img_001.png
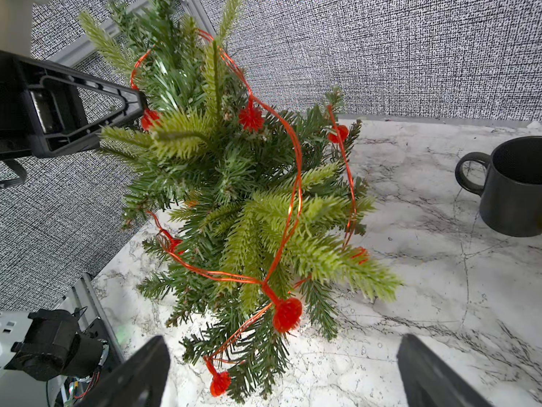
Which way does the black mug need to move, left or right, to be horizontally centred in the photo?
left
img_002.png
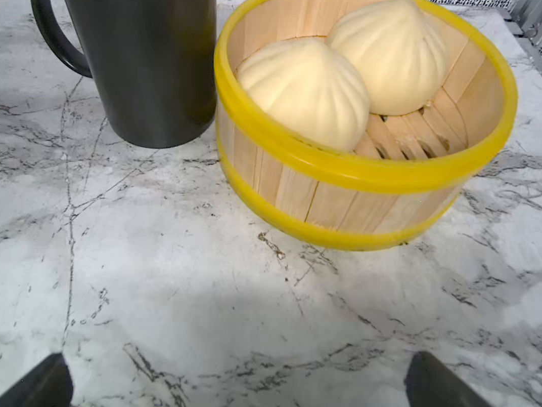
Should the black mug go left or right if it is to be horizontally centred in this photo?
right
